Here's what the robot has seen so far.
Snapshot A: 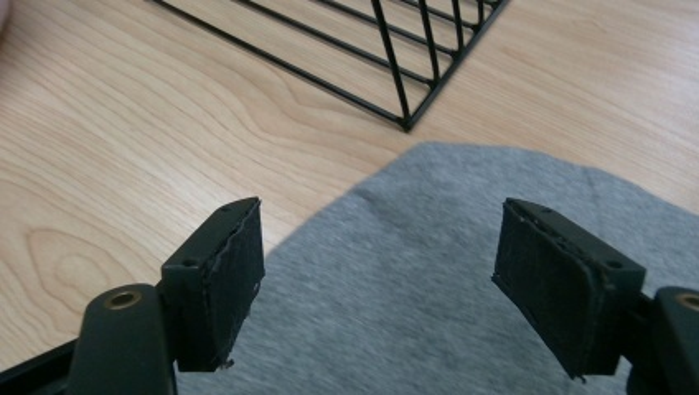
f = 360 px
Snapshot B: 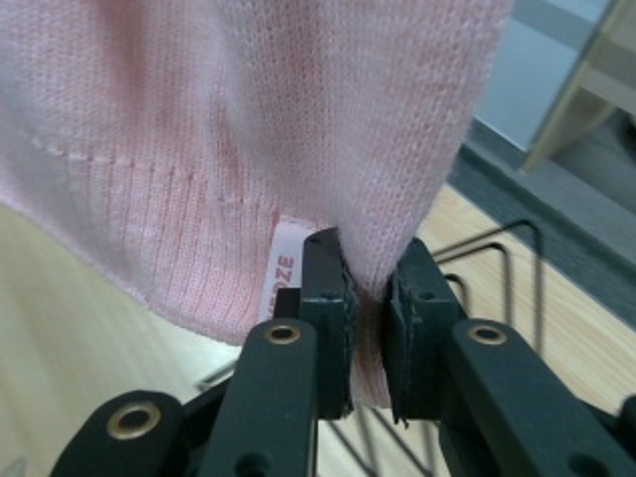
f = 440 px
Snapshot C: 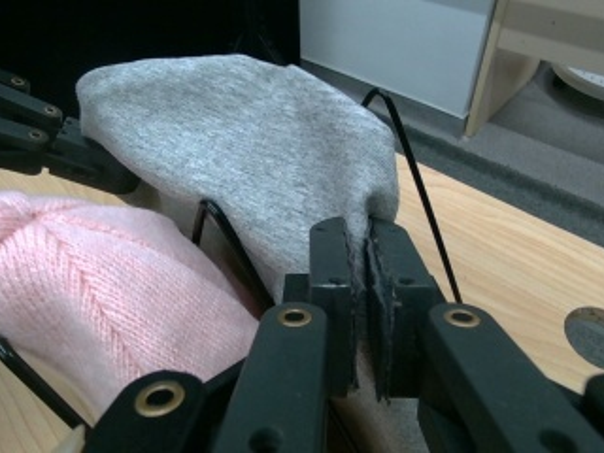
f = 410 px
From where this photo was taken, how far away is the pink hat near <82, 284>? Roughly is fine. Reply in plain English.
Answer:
Roughly 4 in.
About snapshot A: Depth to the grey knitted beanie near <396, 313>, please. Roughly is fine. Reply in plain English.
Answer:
Looks like 5 in.
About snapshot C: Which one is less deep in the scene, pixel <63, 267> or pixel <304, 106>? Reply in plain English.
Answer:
Pixel <63, 267>.
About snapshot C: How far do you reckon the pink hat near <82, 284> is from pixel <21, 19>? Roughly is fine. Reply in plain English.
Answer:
It comes to 53 in.
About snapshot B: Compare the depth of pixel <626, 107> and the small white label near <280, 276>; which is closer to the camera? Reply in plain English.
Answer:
The small white label near <280, 276> is closer.
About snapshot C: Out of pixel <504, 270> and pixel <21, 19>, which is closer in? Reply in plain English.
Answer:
Looks like pixel <504, 270>.
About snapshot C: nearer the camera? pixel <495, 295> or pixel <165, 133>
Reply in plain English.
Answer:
Pretty sure it's pixel <165, 133>.
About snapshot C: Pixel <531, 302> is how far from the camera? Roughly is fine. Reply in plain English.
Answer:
Looks like 12 in.
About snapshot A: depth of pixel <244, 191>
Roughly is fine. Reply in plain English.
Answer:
6 in or so.
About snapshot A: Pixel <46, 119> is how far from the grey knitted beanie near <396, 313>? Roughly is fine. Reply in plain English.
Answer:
Approximately 7 in.
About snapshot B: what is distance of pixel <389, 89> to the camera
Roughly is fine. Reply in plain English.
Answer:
It's 3 in away.
